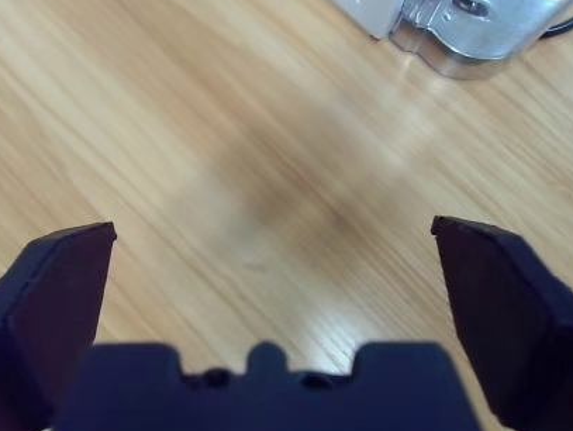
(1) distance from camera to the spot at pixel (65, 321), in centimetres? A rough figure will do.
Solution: 9 centimetres
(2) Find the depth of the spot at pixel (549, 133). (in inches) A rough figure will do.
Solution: 10 inches
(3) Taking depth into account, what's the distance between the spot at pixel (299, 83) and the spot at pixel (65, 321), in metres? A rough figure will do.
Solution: 0.21 metres
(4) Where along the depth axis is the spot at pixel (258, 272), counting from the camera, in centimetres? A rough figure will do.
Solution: 25 centimetres
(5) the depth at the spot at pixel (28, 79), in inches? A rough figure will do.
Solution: 11 inches
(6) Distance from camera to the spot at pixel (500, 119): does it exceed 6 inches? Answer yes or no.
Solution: yes
